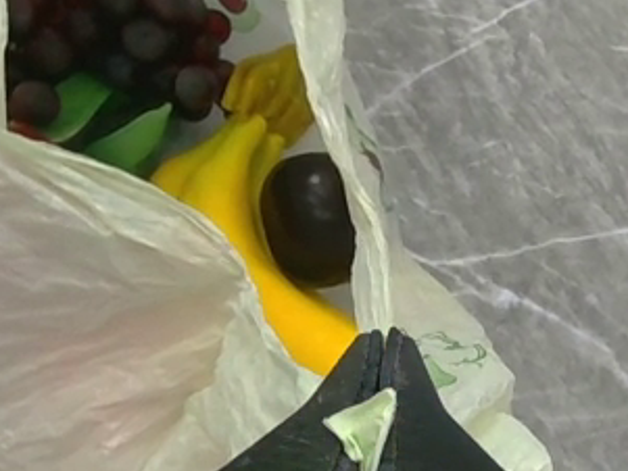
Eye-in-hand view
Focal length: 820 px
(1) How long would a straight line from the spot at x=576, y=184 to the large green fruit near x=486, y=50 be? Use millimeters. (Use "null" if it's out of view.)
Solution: null
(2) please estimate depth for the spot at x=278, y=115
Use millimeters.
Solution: Approx. 398mm.
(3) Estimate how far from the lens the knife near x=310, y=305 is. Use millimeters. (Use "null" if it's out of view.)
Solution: null
